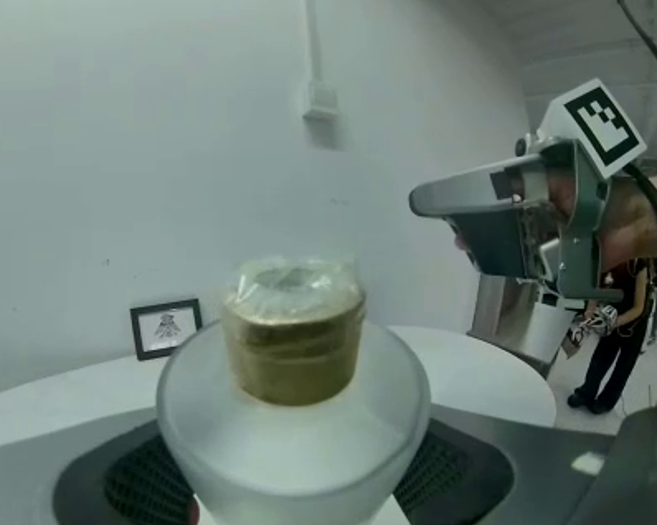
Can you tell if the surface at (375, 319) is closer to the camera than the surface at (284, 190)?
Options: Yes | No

No

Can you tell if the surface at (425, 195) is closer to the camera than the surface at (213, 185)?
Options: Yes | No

Yes

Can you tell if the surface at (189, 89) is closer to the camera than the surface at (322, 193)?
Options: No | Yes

Yes

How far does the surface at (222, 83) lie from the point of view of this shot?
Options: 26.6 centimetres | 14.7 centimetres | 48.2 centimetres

48.2 centimetres

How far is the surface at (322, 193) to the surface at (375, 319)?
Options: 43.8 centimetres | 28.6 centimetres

43.8 centimetres

